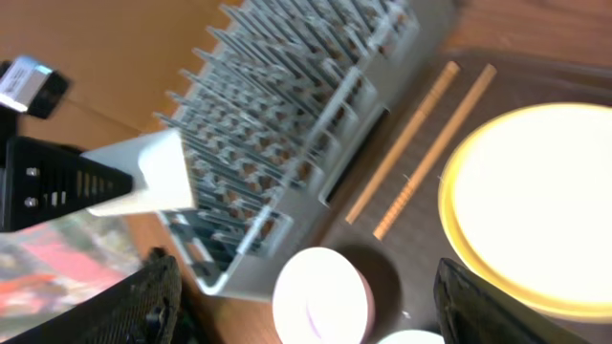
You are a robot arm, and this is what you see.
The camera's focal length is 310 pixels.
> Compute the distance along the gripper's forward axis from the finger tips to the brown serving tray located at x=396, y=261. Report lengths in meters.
0.202
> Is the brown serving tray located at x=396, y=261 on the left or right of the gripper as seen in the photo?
right
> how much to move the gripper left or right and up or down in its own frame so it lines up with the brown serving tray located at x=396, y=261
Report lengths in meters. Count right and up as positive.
(0.103, -0.165)
